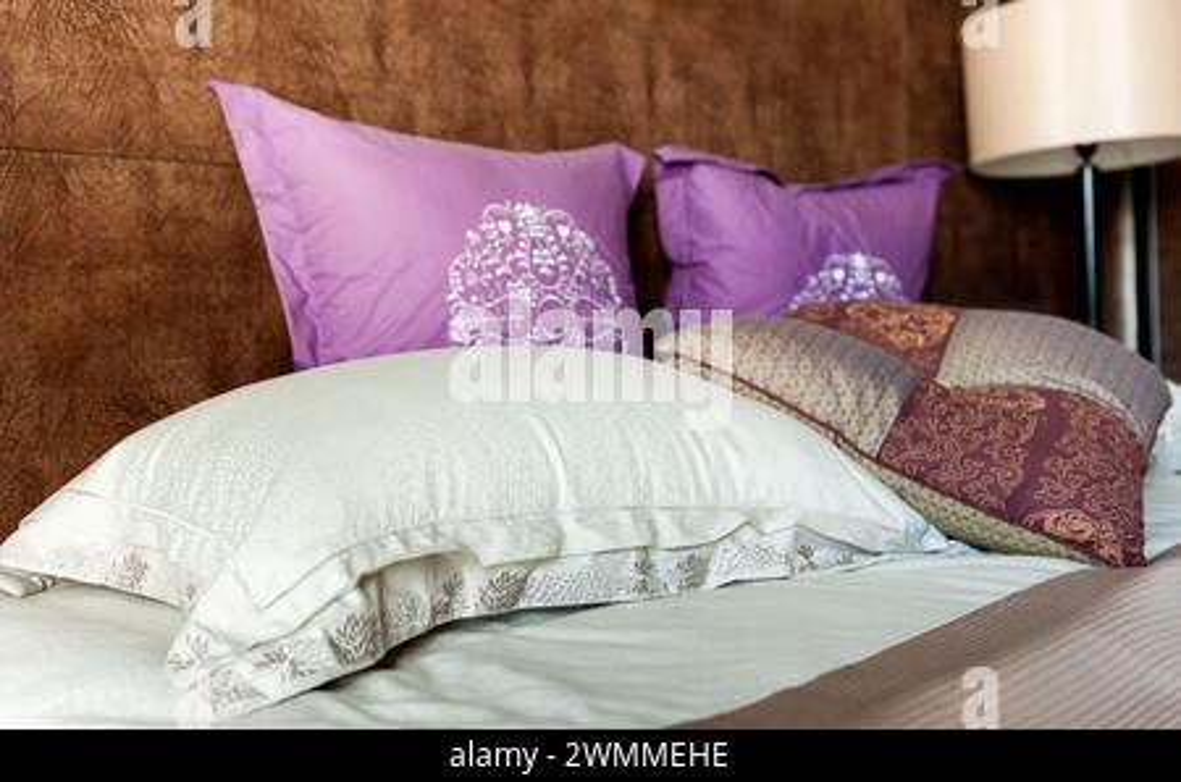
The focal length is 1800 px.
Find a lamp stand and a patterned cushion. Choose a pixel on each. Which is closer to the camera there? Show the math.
Lamp stand: pixel (1090, 232), depth: about 294.5 cm
Patterned cushion: pixel (961, 413), depth: about 176.9 cm
Compare the depths: 176.9 < 294.5
Answer: patterned cushion
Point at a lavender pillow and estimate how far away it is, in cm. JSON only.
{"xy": [431, 232], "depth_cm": 195.7}
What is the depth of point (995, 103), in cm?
279.4
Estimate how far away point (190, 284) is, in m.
1.954
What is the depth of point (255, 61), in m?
2.018
